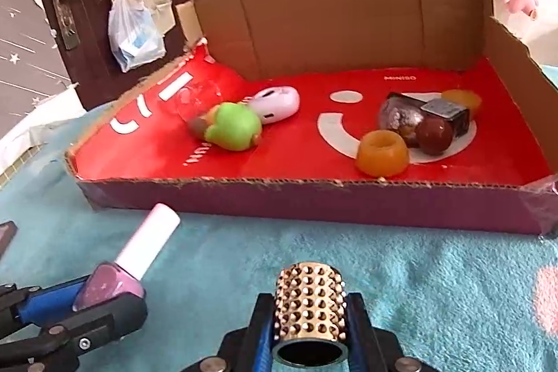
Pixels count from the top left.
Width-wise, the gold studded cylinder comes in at 23 millimetres.
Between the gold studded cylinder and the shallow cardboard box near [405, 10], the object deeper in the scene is the shallow cardboard box.
